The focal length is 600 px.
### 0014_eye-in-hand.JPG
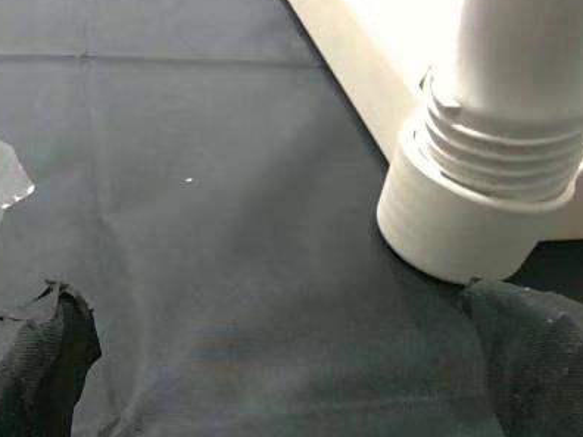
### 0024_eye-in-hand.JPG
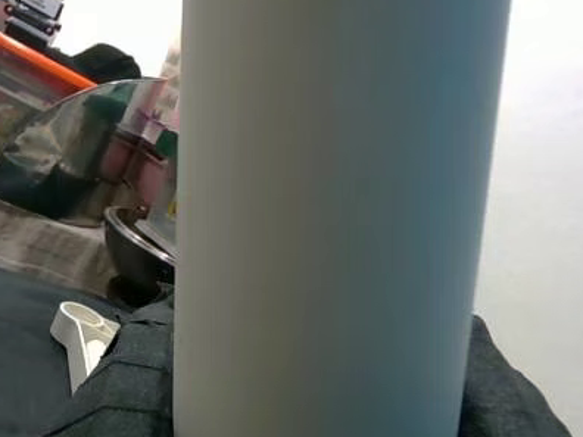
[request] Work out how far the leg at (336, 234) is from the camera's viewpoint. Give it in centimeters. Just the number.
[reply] 5.9
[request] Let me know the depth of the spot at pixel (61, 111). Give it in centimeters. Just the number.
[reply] 106.5
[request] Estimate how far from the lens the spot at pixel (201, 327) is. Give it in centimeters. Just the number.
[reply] 6.0
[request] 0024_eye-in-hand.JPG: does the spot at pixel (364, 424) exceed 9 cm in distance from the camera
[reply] No
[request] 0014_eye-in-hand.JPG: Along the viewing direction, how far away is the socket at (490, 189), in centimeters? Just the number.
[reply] 16.2
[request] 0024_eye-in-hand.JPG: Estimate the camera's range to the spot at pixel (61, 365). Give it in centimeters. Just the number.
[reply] 59.2
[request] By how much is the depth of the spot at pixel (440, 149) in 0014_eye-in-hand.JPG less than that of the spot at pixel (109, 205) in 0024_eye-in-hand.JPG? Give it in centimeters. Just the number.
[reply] 108.1
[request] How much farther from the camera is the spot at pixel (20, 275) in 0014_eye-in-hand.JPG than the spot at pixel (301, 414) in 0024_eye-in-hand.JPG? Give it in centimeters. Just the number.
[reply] 10.3
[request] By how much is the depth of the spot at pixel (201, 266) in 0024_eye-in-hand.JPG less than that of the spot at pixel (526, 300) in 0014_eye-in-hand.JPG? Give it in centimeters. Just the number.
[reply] 2.9
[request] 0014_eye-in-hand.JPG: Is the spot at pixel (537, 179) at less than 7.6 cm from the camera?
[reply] No
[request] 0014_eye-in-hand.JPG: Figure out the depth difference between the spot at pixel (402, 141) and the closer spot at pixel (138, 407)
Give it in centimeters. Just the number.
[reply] 4.3
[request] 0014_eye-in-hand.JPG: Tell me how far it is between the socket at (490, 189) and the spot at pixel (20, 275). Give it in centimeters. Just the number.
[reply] 12.9
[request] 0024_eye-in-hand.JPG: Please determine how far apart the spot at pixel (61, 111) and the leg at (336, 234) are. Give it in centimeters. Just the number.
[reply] 111.0
